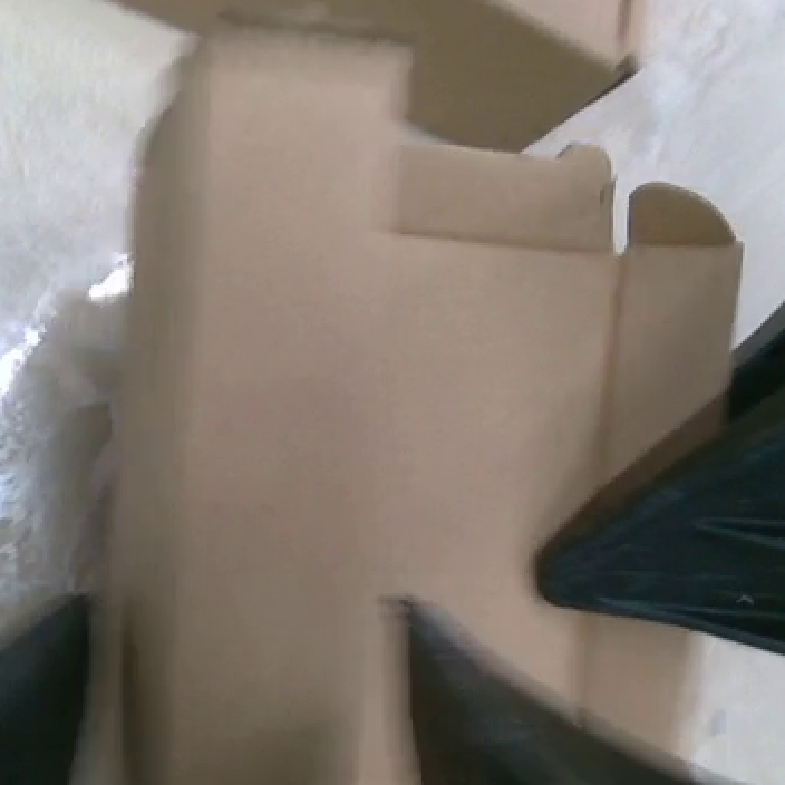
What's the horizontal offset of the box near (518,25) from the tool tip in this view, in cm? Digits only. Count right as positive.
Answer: 6.3
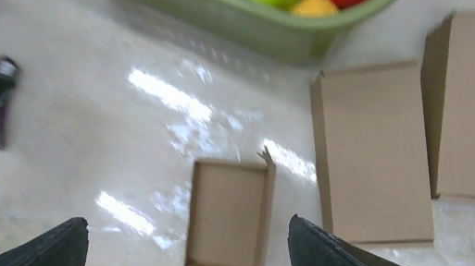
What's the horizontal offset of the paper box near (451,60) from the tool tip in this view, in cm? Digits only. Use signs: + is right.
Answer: 25.1
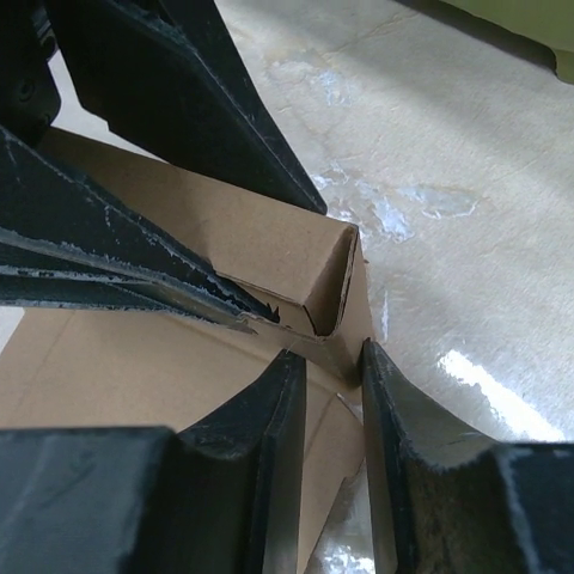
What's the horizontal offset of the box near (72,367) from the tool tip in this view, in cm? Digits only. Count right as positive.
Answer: -11.4
